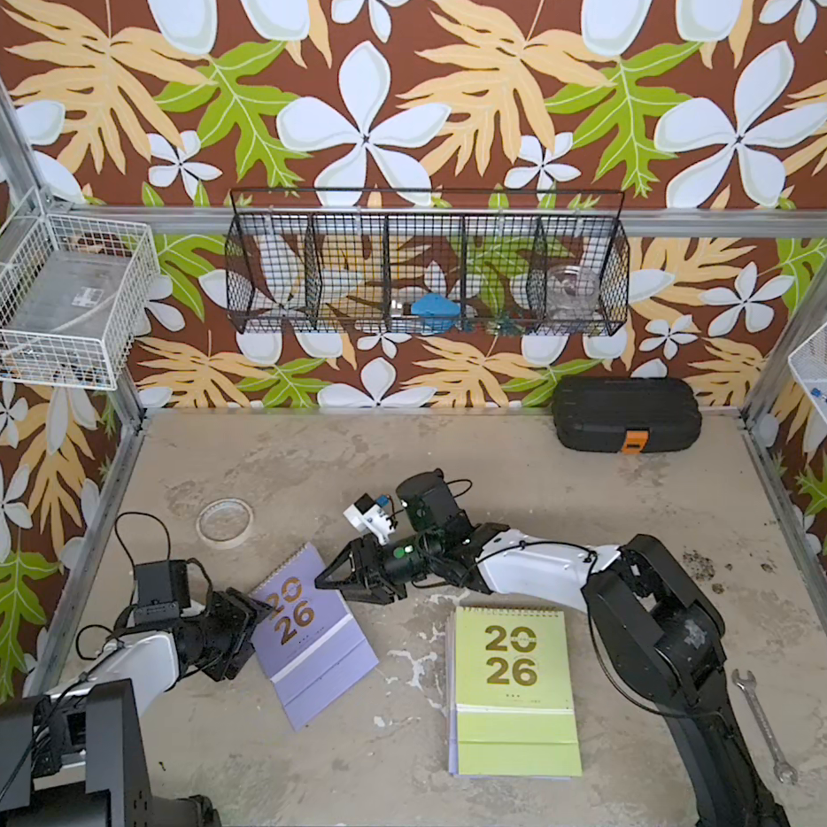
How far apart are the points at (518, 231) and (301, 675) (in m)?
0.71
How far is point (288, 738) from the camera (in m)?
0.86
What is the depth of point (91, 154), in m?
0.89
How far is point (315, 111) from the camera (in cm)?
84.8
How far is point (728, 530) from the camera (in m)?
1.07
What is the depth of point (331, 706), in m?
0.86
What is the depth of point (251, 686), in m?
0.92
